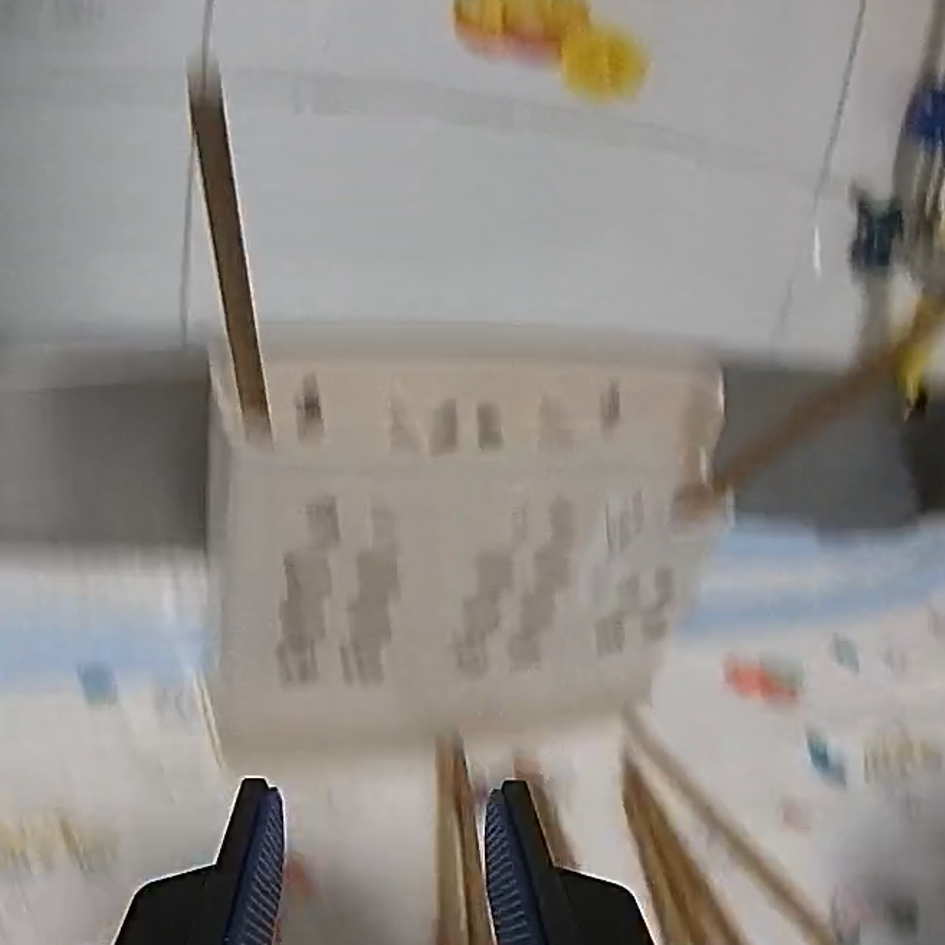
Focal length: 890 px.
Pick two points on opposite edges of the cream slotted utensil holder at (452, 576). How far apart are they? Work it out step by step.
Actual size ≈ 14.6 cm
Edges: (461, 735), (468, 344)
Size in pixels = √((468 - 461)² + (735 - 344)²) = 391 px
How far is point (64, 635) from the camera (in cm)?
36.1
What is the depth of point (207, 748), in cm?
33.3
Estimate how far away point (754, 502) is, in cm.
50.7
